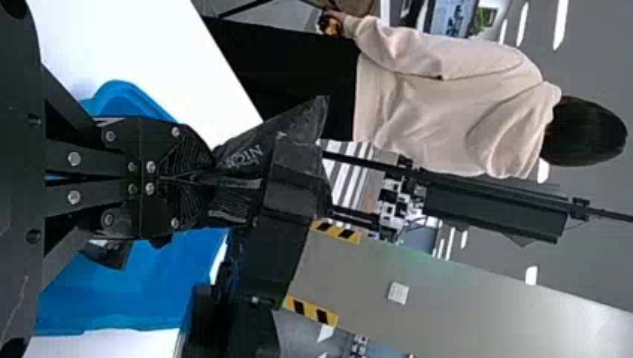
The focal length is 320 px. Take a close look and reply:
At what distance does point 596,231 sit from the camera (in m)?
3.641

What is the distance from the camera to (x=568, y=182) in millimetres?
3580

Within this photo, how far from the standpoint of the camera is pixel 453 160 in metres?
1.046

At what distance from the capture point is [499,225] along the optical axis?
1.832 m

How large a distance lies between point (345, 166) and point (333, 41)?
150.93 inches

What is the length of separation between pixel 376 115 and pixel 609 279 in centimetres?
436.6

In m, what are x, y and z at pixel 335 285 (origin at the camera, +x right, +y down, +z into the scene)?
(0.135, 0.799, 2.384)

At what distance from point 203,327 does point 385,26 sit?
3.261ft

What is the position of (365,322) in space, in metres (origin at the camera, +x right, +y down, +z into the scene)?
(0.335, 1.015, 2.245)

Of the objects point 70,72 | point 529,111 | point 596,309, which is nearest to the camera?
point 70,72

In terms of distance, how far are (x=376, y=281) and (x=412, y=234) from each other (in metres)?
6.299

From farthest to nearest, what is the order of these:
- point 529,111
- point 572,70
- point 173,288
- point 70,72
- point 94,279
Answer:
point 572,70 > point 529,111 > point 173,288 > point 94,279 > point 70,72

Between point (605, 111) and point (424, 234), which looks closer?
point (605, 111)

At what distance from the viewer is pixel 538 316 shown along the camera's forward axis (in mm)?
2090

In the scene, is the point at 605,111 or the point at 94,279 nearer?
the point at 94,279

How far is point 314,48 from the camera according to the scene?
106.0 centimetres

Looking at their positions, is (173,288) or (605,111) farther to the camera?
(605,111)

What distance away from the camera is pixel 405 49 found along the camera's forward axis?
3.021ft

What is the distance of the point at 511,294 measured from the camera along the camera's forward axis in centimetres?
218.7

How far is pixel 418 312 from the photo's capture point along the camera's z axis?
2220mm

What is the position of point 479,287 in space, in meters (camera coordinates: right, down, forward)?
(1.139, 0.766, 2.242)

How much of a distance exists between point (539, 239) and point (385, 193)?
672.3 centimetres

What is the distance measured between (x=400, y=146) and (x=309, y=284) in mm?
1637
